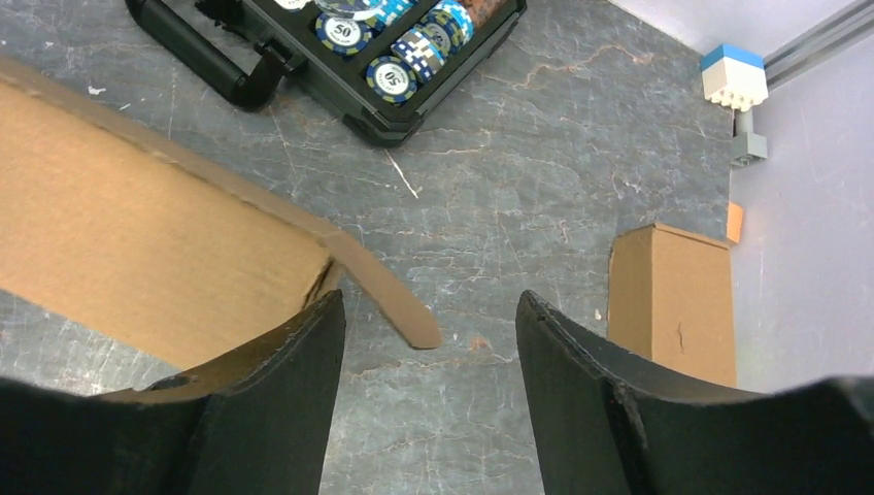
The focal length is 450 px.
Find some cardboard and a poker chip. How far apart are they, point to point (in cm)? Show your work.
Cardboard: pixel (669, 309), depth ≈ 37.9 cm
Poker chip: pixel (390, 76), depth ≈ 34.7 cm
Difference in the image plane ≈ 30.0 cm
Depth difference = 37.9 - 34.7 = 3.2 cm
Straight-line distance = √(difference in the image plane² + depth difference²) = √(30.0² + 3.2²) = 30.2 cm
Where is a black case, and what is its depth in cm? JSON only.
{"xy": [277, 30], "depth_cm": 32.0}
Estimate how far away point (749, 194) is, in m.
0.541
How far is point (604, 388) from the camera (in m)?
0.073
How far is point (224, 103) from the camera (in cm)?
35.4
